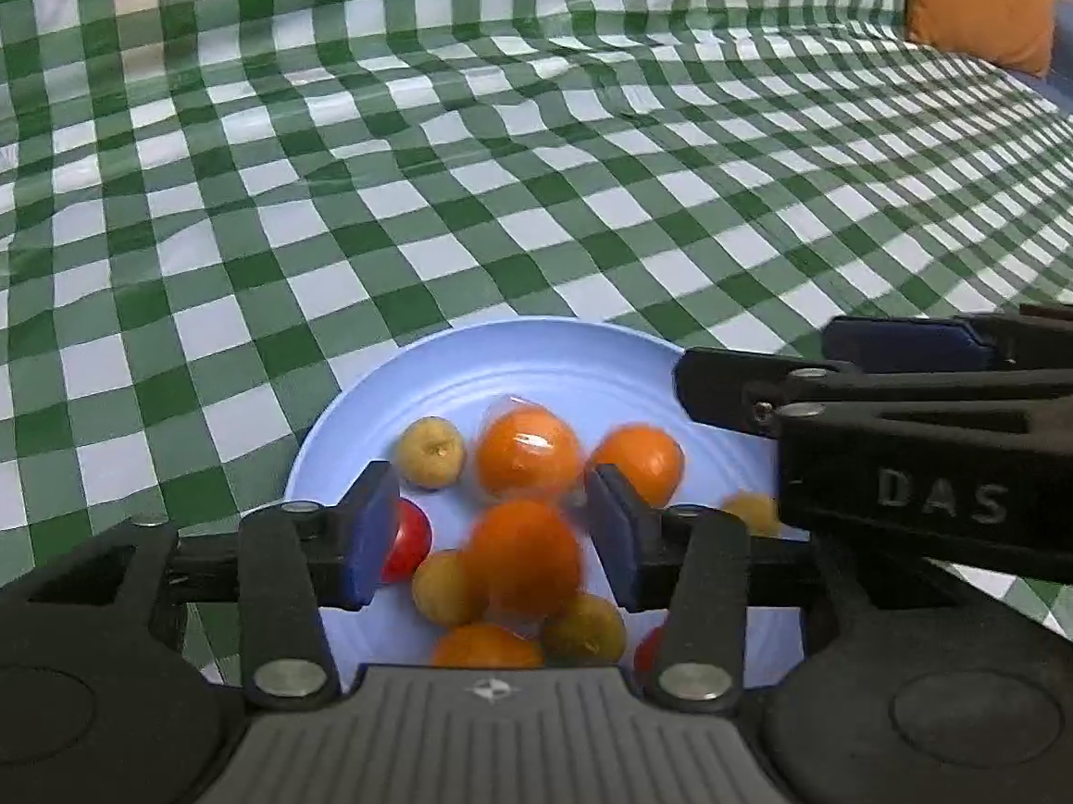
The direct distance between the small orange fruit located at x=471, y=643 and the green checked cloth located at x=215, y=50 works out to 0.461 m.
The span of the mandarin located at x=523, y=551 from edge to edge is 0.033 m.
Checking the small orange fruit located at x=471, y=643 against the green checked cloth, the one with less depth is the small orange fruit.
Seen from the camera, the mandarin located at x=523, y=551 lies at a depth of 0.199 m.
